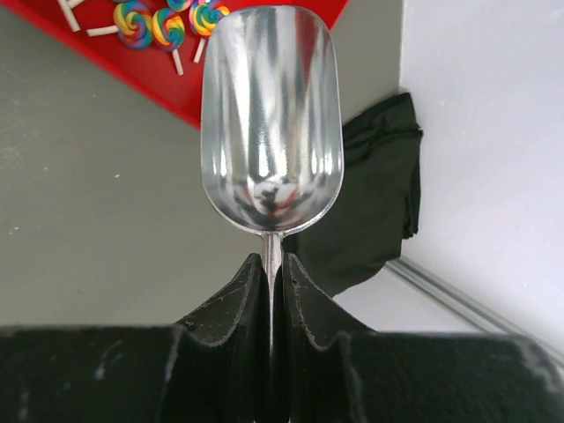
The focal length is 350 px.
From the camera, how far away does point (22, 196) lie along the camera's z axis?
259 mm

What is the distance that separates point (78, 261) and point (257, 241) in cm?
19.9

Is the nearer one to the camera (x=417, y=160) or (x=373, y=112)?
(x=373, y=112)

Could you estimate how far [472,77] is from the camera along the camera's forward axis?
39.0 centimetres

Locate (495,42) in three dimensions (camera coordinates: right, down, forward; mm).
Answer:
(222, -178, 355)

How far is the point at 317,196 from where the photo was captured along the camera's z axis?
131mm

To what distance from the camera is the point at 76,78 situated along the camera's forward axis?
24.7 centimetres

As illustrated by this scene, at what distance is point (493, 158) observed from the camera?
0.418 meters

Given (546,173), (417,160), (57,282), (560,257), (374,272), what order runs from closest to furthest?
1. (57,282)
2. (546,173)
3. (560,257)
4. (417,160)
5. (374,272)

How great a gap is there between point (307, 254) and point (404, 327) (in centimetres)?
24.5

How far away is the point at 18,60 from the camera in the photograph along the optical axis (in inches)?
8.80

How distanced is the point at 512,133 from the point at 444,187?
126mm

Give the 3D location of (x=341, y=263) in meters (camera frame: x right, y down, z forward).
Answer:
(0.086, 0.072, 0.501)

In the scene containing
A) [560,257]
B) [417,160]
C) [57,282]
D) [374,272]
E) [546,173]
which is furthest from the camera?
[374,272]

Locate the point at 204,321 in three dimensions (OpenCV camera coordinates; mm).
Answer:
(-17, 24, 78)

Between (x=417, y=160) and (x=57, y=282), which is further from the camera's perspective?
(x=417, y=160)

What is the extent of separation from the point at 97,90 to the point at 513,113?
41.1 centimetres

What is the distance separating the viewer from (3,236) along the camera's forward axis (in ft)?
0.864

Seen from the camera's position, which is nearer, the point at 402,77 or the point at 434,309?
the point at 402,77

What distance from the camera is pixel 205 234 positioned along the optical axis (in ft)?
1.252

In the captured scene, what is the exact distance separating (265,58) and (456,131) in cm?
38.7

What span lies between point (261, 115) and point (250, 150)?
0.014 m

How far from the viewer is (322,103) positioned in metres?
0.134
